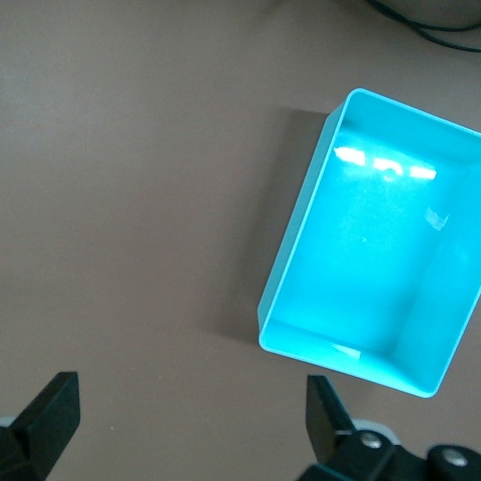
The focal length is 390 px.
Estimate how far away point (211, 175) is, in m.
0.530
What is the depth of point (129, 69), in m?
0.505
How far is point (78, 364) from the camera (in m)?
0.562
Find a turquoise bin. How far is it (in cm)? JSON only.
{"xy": [410, 199], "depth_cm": 54.8}
